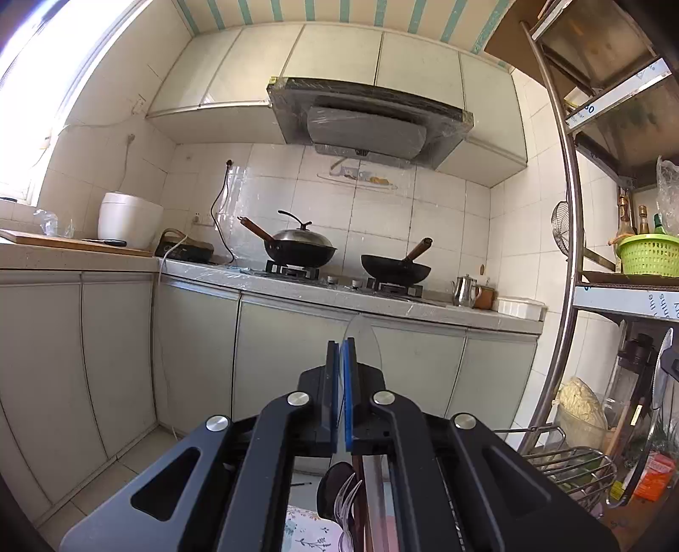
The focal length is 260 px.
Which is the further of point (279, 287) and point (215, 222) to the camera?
point (215, 222)

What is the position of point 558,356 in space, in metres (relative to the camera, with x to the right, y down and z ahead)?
(0.443, 0.154, 0.373)

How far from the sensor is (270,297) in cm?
82.8

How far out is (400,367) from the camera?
2.743 ft

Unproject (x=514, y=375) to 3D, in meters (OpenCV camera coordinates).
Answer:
(0.714, 0.387, 0.841)

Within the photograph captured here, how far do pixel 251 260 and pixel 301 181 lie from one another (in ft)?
1.73

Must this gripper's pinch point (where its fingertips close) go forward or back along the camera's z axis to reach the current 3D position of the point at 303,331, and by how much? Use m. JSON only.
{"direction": "forward", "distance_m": 0.700}

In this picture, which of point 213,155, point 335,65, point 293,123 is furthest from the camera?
point 213,155

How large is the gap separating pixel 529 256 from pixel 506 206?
381mm

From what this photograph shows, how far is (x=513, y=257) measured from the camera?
1129 millimetres

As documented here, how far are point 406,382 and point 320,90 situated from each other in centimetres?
117.7

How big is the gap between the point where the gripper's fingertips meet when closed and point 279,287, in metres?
0.72

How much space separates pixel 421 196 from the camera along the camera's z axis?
1.40 m

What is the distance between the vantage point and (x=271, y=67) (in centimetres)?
96.6

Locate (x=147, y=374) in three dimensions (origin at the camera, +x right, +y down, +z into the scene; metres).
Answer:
(-0.776, 0.379, 0.793)

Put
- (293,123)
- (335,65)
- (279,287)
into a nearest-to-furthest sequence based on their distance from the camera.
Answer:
(279,287), (335,65), (293,123)

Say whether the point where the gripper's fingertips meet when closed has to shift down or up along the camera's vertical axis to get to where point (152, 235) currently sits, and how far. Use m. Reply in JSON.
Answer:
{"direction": "up", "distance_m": 0.233}

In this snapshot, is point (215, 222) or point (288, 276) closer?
point (288, 276)

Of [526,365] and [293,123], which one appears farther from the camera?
[293,123]

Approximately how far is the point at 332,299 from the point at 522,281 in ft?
3.02

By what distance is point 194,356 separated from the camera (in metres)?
0.82

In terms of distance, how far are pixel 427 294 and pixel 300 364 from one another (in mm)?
832

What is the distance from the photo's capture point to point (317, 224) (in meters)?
1.40

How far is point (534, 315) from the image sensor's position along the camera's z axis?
0.83 meters

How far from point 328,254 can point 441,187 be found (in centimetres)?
83.1

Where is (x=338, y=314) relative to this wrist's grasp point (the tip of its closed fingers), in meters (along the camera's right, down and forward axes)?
(-0.006, 0.075, 0.702)

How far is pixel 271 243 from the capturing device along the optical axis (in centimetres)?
103.2
